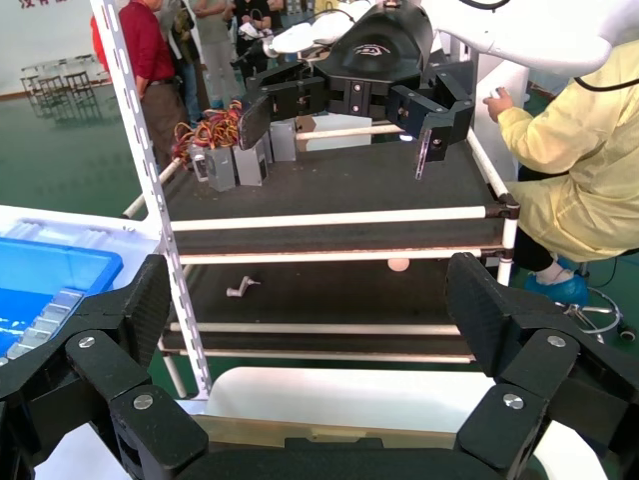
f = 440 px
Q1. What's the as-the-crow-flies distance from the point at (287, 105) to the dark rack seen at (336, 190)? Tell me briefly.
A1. Around 1.02 m, point to point.

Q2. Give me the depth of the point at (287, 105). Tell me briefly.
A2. That's 0.32 m.

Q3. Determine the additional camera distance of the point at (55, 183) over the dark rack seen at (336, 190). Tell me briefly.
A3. By about 2.14 m.

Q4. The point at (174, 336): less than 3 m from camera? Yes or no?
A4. yes

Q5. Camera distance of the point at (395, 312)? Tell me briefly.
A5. 1.39 m or so.

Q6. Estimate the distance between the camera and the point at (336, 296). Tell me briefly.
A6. About 1.48 m from the camera.

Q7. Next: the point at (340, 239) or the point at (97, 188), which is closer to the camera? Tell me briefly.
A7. The point at (340, 239) is closest.

